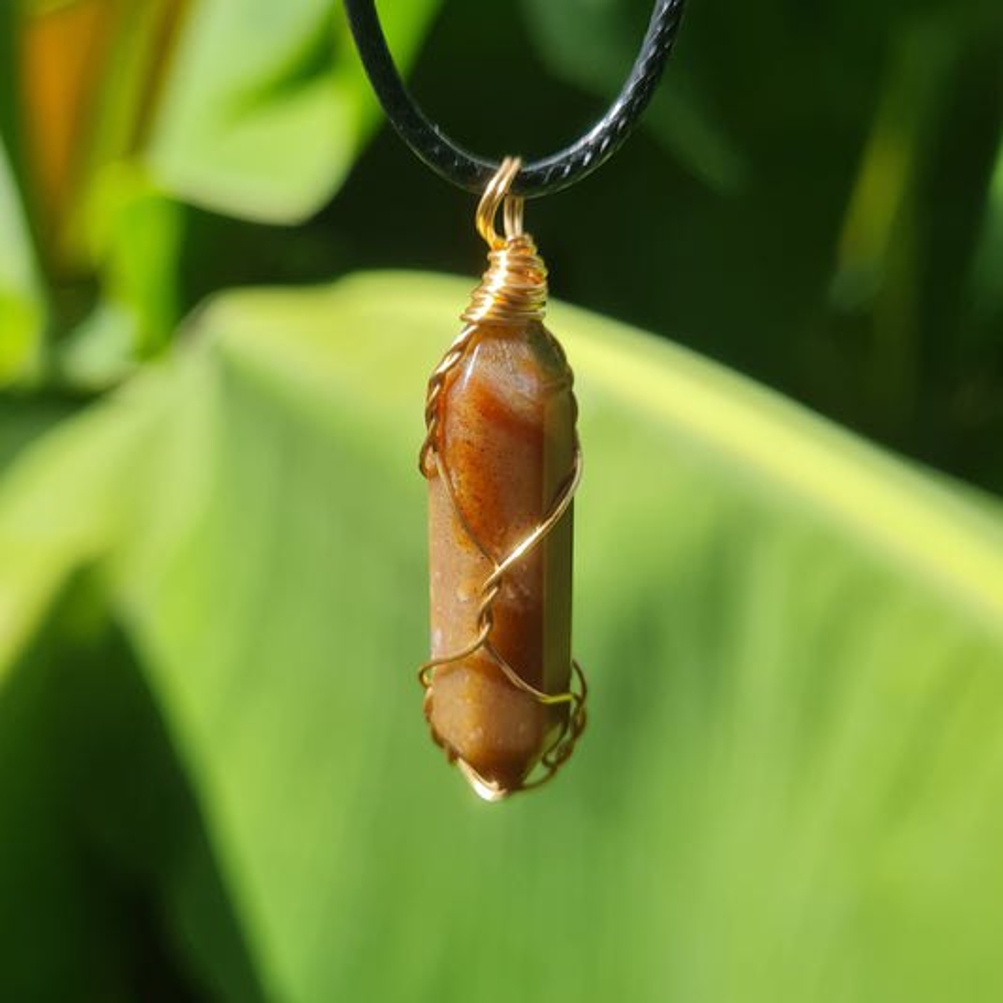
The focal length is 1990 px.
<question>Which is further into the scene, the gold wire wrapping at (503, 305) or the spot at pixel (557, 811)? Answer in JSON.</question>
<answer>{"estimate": "spot at pixel (557, 811)"}</answer>
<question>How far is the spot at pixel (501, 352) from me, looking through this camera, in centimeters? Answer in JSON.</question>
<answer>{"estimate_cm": 14.6}</answer>
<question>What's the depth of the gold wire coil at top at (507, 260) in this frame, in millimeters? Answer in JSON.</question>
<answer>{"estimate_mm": 145}</answer>
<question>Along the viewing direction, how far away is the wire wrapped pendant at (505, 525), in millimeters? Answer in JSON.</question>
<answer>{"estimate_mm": 148}</answer>
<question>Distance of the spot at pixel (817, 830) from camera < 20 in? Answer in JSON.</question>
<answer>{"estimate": true}</answer>
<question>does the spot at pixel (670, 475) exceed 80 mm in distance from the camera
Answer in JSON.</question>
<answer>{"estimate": true}</answer>
